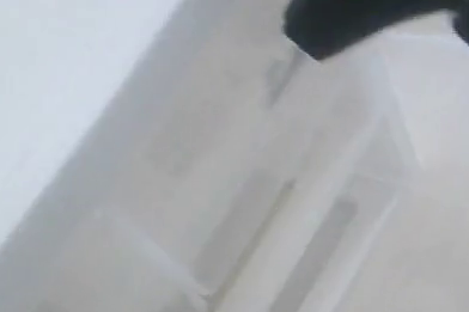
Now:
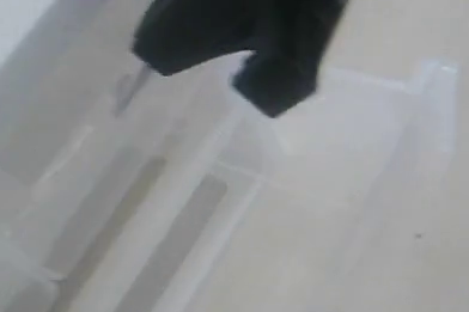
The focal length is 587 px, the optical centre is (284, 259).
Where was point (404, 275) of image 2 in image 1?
out of view
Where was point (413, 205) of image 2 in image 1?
out of view
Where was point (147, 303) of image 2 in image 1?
out of view
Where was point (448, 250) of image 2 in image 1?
out of view
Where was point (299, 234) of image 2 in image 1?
[443, 256]
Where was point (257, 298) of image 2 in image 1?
out of view
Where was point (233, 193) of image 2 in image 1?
[365, 209]
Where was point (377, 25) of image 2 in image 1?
out of view
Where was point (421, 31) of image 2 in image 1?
out of view
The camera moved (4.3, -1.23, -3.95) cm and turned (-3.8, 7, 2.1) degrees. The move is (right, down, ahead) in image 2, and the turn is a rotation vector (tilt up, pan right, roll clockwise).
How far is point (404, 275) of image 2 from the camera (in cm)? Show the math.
In image 1: out of view, so can't triangulate
Depth ≈ 38.3 cm
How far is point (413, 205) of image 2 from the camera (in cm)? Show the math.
In image 1: out of view, so can't triangulate
Depth ≈ 40.3 cm
